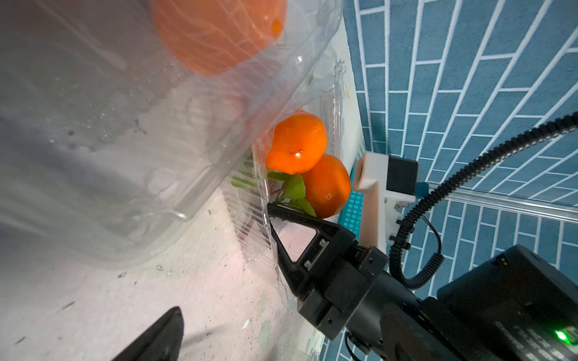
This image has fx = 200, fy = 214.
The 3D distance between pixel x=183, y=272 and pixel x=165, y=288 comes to 0.6 in.
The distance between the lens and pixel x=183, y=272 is 5.9 in.
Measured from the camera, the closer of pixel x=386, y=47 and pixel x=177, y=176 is pixel x=177, y=176.
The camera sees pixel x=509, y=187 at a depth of 22.0 in.
